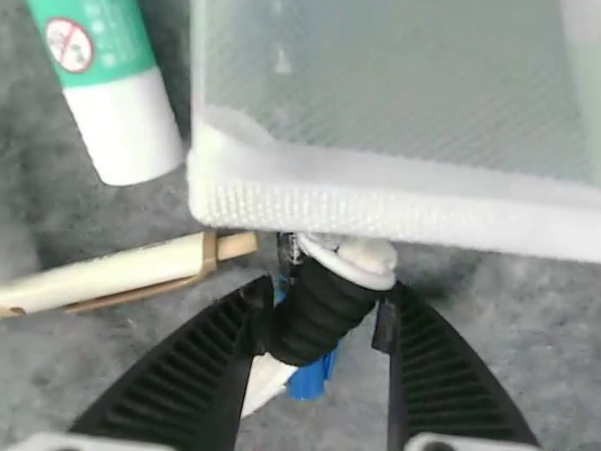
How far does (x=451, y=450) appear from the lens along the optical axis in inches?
2.95

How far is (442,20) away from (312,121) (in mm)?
38

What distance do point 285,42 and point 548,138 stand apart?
0.071 m

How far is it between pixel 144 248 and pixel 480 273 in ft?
0.318

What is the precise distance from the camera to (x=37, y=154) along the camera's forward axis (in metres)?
0.125

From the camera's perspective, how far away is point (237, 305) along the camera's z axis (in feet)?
0.380

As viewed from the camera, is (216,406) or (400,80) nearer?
(216,406)

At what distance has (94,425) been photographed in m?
0.080

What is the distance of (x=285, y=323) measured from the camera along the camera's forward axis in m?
0.123

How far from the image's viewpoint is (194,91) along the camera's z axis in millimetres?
118

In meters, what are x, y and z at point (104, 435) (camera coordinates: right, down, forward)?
(-0.031, 0.033, 0.078)

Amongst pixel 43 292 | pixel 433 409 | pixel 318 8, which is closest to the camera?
pixel 433 409

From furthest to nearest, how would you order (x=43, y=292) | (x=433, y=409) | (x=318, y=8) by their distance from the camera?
(x=43, y=292), (x=318, y=8), (x=433, y=409)

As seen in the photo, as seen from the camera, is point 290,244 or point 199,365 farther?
point 290,244

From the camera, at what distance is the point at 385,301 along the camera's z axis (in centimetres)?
12.3

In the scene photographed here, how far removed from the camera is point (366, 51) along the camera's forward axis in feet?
0.375

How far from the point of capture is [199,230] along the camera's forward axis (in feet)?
0.451

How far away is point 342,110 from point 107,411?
82mm

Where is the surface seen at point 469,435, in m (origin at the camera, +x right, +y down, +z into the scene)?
(0.028, 0.035, 0.082)

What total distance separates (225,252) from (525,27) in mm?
94

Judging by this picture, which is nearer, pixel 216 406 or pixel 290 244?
pixel 216 406

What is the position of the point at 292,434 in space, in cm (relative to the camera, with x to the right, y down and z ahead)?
(-0.3, 7.4, 17.4)
